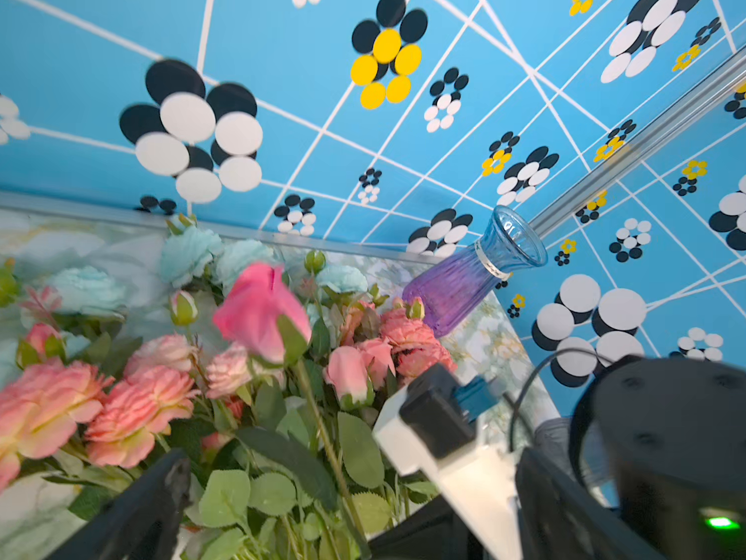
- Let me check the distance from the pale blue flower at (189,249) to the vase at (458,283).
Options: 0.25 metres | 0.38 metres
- 0.38 metres
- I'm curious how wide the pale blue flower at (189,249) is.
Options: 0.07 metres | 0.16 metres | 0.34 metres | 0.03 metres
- 0.07 metres
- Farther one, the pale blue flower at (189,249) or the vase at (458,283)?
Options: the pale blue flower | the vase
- the vase
